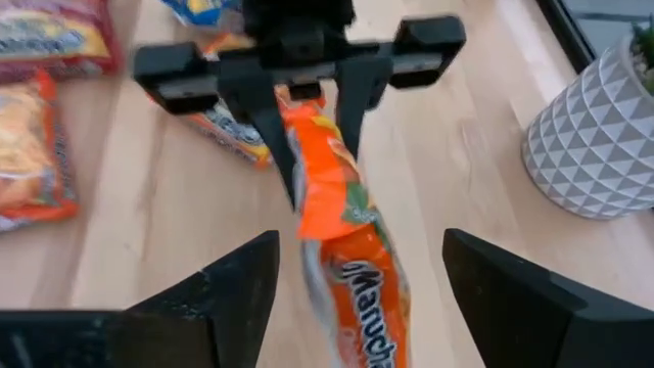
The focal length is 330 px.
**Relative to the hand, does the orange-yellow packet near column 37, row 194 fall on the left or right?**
left

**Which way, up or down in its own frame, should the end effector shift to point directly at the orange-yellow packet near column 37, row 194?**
down

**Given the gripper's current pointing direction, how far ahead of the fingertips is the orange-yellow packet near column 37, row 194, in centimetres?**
12.3 centimetres

